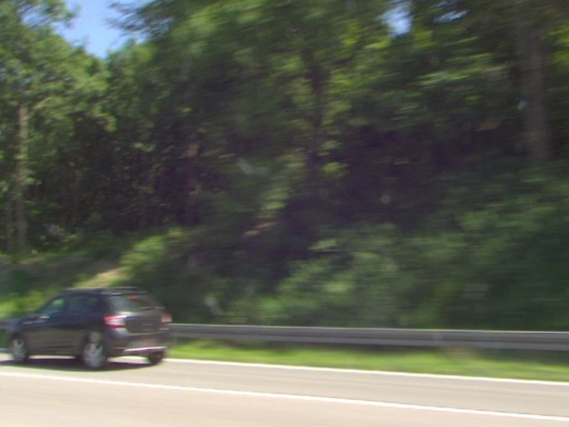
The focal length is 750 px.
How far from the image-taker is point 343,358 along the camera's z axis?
1542cm

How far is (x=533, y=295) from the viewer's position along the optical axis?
1706cm

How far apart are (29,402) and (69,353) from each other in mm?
4489

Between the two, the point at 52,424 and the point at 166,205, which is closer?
the point at 52,424

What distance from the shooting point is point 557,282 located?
56.3 ft

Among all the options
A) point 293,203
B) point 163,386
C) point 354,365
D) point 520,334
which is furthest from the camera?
point 293,203

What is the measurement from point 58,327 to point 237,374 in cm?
390

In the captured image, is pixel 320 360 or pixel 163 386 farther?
pixel 320 360

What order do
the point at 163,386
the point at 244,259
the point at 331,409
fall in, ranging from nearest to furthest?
the point at 331,409 → the point at 163,386 → the point at 244,259

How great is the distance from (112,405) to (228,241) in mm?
16124

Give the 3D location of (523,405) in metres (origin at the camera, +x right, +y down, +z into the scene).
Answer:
(3.25, 2.51, 9.84)

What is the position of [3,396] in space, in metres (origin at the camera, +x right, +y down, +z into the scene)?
(-4.38, 2.75, 11.76)

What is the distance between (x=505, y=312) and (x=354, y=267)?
18.3ft

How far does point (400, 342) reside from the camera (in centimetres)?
1466

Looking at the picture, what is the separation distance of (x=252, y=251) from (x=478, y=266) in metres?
9.58

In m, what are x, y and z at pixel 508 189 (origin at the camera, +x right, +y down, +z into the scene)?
(6.44, -0.66, 21.37)

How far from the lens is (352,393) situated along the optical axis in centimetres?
1149

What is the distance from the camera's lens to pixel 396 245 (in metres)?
21.2

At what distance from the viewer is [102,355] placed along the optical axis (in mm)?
14772

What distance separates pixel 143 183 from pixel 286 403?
54161mm

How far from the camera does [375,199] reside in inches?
925

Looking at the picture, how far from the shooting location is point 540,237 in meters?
19.2
